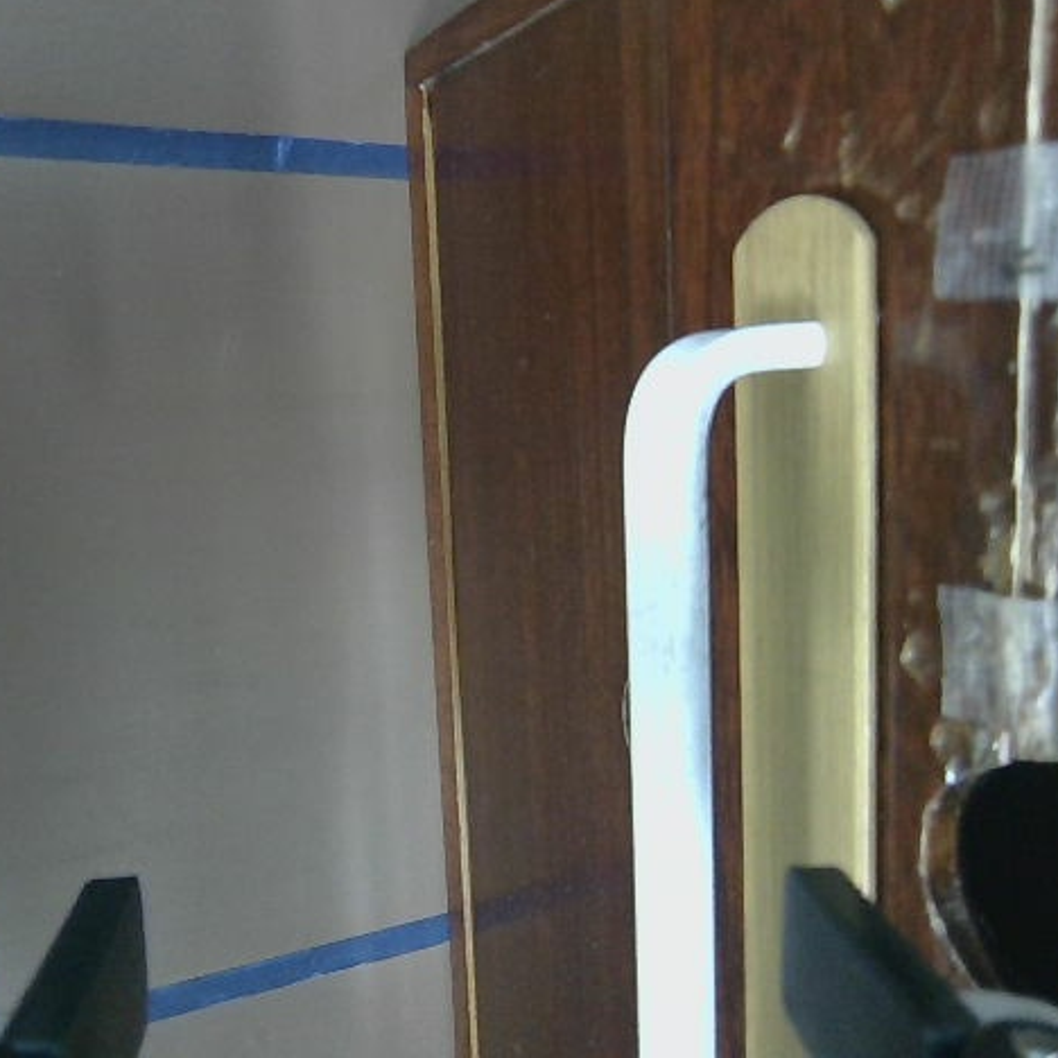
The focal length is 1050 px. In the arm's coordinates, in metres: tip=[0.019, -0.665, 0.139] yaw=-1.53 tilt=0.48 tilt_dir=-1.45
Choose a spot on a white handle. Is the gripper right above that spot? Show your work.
White handle: pixel (688, 378)
Going straight down, the gripper lands at: (173, 692)
Gap right in the image ~ 0.042 m
Gap up in the image ~ 0.078 m
Image right, in the arm's axes = (cos(yaw), sin(yaw)) = (cos(-1.53), sin(-1.53)) = (0.041, -0.999)
Image up, in the arm's axes = (-sin(yaw), cos(yaw)) = (0.999, 0.041)
Move = gap right * image right + gap up * image up = 0.042 * (0.041, -0.999) + 0.078 * (0.999, 0.041) = (0.080, -0.039) m
New position = tip + move = (0.019, -0.665) + (0.080, -0.039) = (0.099, -0.704) m
Length of the move = sqrt(0.080**2 + (-0.039)**2) = 0.089 m
Lined up (within 0.02 m)? 0.089 >= 0.02, so no
